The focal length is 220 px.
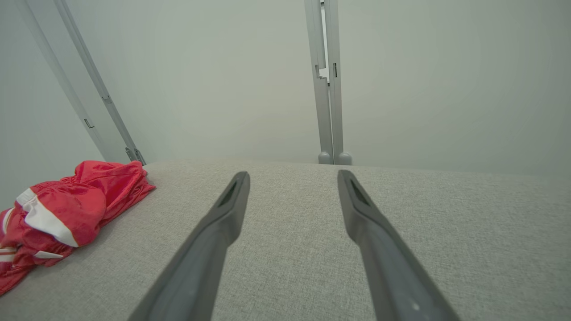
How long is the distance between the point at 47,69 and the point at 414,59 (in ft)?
3.502

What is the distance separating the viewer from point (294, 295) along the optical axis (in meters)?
0.193

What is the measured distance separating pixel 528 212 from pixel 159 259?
42.0cm

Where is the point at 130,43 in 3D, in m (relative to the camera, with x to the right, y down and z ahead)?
(-0.578, -0.433, 0.802)

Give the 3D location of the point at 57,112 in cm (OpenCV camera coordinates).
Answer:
(-75.0, -15.5, 69.2)

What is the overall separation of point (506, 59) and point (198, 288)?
2.142ft

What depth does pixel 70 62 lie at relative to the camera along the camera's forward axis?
86.6 cm

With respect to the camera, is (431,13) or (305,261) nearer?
(305,261)

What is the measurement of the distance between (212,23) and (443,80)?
63.8cm

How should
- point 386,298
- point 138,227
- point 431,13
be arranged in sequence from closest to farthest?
point 386,298 → point 138,227 → point 431,13

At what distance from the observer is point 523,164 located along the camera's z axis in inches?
19.87

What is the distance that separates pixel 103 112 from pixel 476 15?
136.6 cm

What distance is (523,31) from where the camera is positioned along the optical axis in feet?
1.319

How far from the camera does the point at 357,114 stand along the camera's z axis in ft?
2.008

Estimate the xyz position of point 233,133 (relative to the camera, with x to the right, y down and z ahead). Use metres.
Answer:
(-0.194, -0.097, 0.821)

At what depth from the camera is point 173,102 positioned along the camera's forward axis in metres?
0.861

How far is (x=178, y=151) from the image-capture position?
998 millimetres

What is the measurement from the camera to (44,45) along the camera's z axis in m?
0.651

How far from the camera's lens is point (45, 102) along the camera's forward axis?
26.05 inches

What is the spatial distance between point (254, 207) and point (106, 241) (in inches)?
8.43

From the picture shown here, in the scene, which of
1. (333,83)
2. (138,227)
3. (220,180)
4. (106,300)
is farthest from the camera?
(333,83)

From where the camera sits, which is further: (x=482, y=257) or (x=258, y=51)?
(x=258, y=51)

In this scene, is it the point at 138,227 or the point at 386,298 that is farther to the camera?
the point at 138,227
